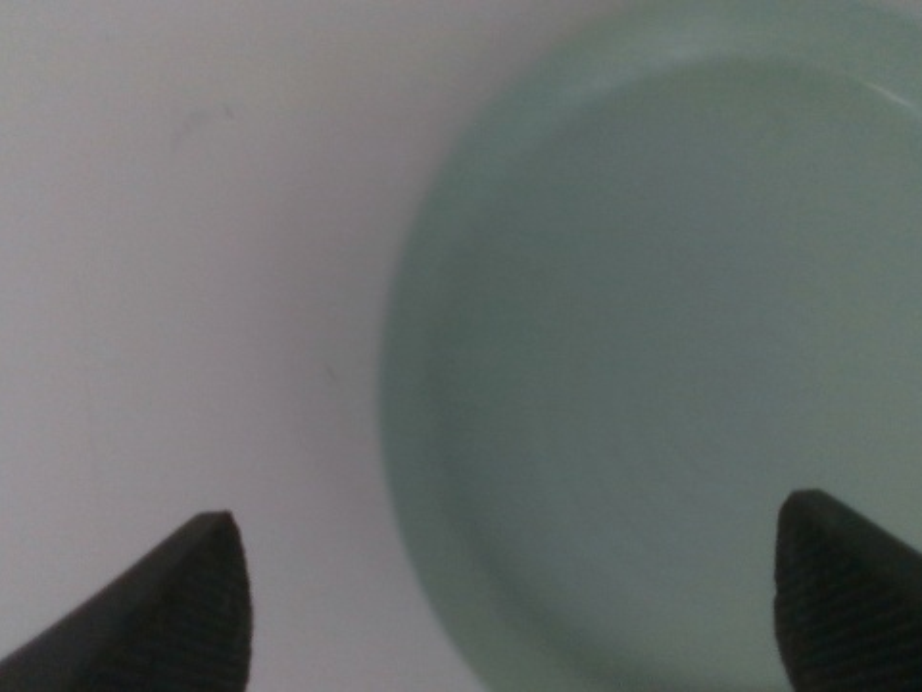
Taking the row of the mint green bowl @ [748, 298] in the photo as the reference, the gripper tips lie below it.
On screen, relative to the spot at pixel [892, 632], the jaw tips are higher.
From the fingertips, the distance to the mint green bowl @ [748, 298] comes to 0.118 metres.
